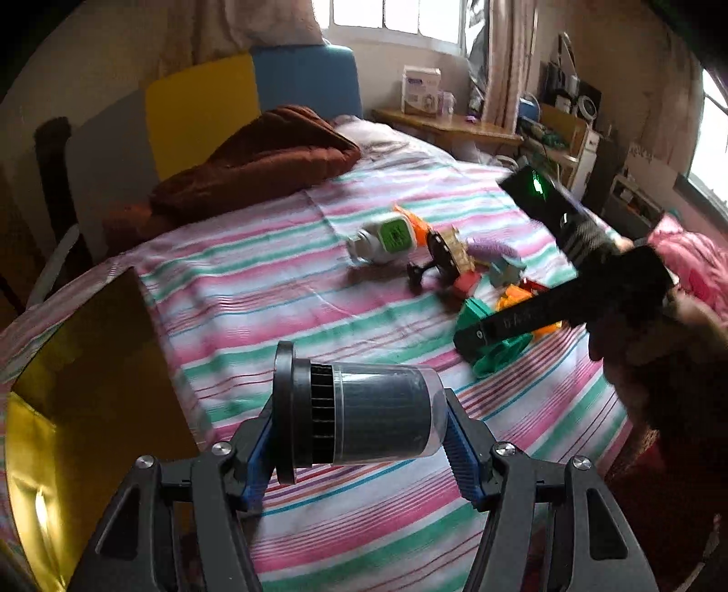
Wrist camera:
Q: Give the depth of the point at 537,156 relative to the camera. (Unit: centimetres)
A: Roughly 127.0 cm.
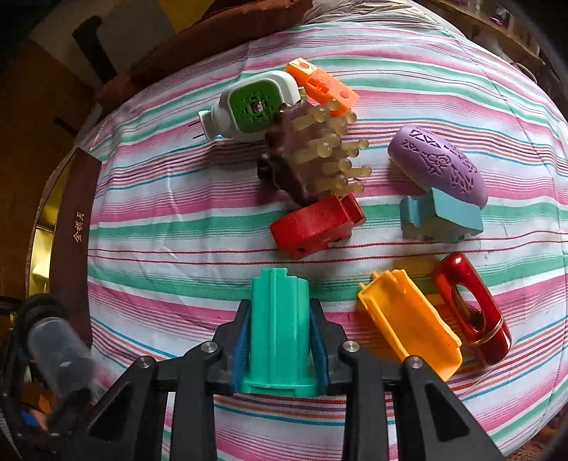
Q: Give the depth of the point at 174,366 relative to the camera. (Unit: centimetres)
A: Roughly 7.0 cm.
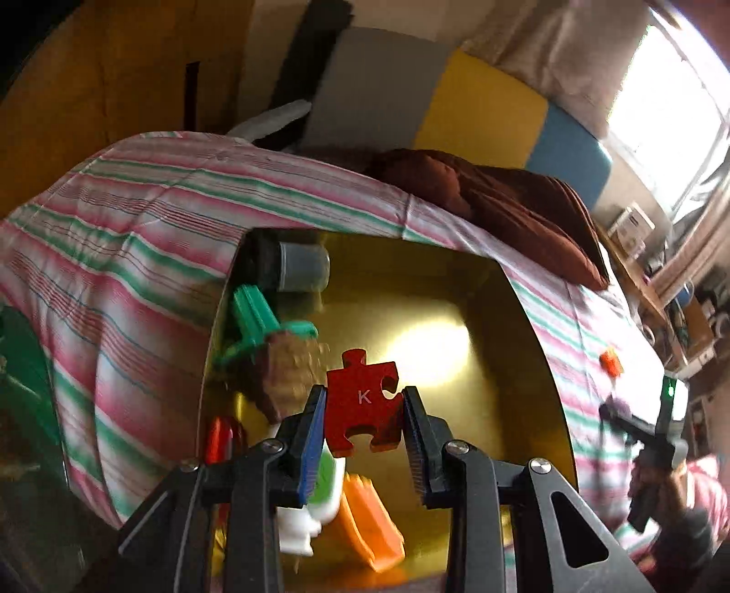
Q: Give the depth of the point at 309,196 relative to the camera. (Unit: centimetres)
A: Roughly 36.4 cm.
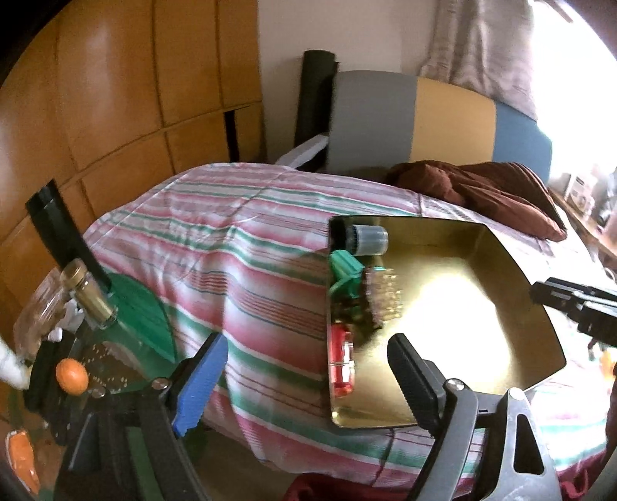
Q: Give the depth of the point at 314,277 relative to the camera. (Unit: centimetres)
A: Roughly 31.8 cm.
